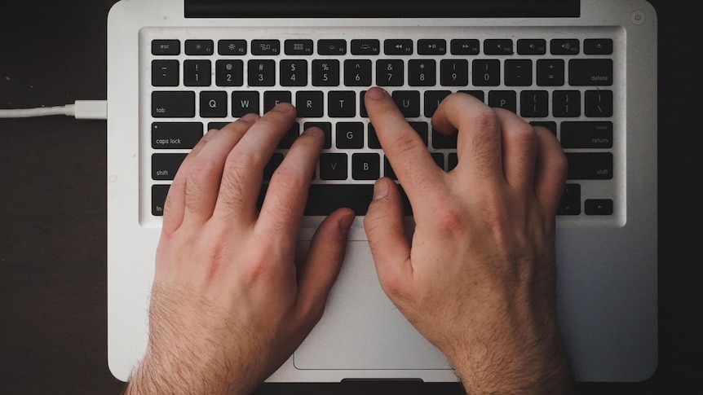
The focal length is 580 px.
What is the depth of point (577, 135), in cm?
34.4
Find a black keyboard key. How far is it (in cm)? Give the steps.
Pixel: (338, 198)
Edge pixels: (307, 200), (373, 195)
Size in the image = √((373 − 307)² + (200 − 195)²) = 66 px
Physical size ≈ 3.9 cm
Depth = focal length × physical size ÷ size in the image = 580 × 3.9 ÷ 66 = 34.3 cm
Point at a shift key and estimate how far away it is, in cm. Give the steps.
Pixel: (590, 165)
Edge pixels: (568, 165), (612, 166)
Size in the image = √((612 − 568)² + (166 − 165)²) = 44 px
Physical size ≈ 2.6 cm
Depth = focal length × physical size ÷ size in the image = 580 × 2.6 ÷ 44 = 34.3 cm
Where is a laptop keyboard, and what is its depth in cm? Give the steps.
Pixel: (411, 80)
Edge pixels: (143, 93), (616, 106)
Size in the image = √((616 − 143)² + (106 − 93)²) = 473 px
Physical size ≈ 28.0 cm
Depth = focal length × physical size ÷ size in the image = 580 × 28.0 ÷ 473 = 34.3 cm
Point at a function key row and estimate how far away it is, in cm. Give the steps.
Pixel: (386, 48)
Edge pixels: (152, 48), (612, 45)
Size in the image = √((612 − 152)² + (48 − 45)²) = 460 px
Physical size ≈ 27.2 cm
Depth = focal length × physical size ÷ size in the image = 580 × 27.2 ÷ 460 = 34.3 cm
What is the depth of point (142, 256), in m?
0.348
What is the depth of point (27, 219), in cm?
38.5
